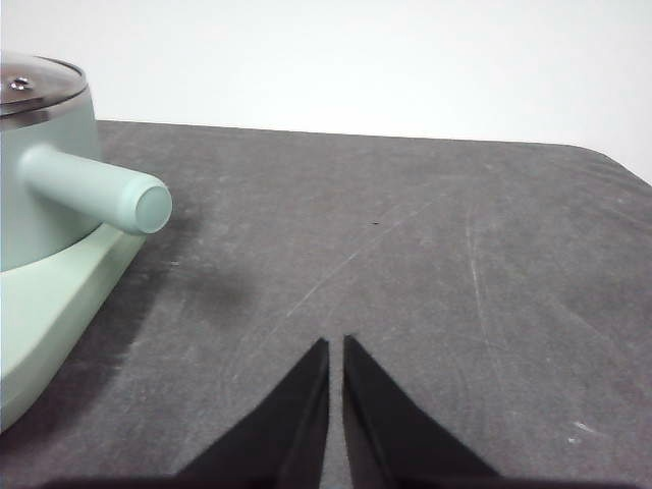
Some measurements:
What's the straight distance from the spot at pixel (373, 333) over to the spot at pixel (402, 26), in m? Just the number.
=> 0.476
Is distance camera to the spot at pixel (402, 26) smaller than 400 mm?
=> No.
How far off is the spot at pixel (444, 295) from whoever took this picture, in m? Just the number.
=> 0.365
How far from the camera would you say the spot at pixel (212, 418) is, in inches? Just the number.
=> 10.0
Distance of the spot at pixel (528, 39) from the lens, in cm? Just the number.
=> 63.4
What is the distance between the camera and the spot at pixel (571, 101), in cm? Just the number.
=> 67.5
